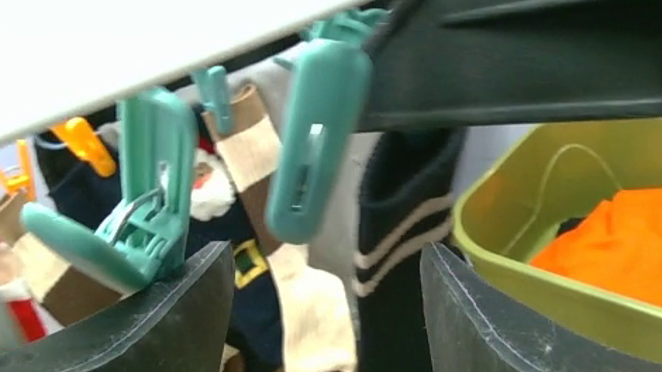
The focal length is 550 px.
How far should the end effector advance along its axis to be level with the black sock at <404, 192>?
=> about 1.3in
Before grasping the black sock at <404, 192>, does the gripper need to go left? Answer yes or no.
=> no
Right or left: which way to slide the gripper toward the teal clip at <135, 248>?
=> left
